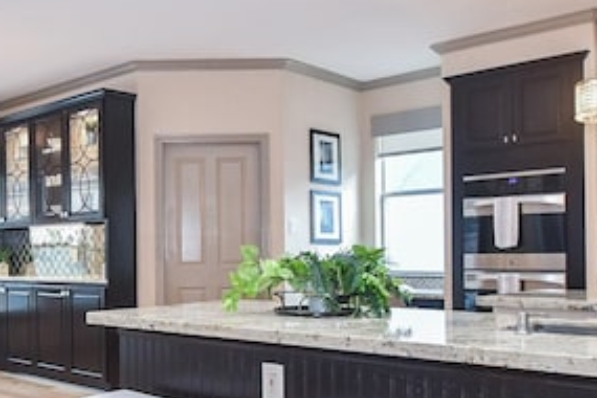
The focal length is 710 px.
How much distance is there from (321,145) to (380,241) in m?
1.14

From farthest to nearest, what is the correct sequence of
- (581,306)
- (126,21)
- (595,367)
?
1. (126,21)
2. (581,306)
3. (595,367)

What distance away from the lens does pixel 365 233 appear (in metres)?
6.80

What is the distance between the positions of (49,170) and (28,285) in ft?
3.44

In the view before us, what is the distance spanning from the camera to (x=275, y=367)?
7.56 feet

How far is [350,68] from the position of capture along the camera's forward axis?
6326 mm

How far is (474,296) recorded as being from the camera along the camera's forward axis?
17.2 feet

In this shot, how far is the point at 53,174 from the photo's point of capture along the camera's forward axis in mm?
6012

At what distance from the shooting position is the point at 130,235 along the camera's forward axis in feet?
18.5

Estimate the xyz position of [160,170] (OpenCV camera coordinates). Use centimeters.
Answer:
(-114, -23, 574)

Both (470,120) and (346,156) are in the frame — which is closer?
(470,120)

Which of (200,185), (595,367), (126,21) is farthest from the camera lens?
(200,185)

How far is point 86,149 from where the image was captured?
226 inches

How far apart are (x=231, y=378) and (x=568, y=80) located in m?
3.54

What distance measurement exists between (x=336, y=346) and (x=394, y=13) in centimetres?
339

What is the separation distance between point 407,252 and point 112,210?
2757 mm

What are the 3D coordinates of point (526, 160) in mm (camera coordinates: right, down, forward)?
(1479, -235, 5120)

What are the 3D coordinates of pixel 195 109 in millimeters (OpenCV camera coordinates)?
(-844, -714, 5773)

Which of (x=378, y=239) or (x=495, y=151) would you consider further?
(x=378, y=239)

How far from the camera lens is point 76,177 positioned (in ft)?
19.1

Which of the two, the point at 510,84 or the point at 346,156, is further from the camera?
the point at 346,156

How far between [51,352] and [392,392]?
4.44 m

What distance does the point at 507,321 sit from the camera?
7.65 ft
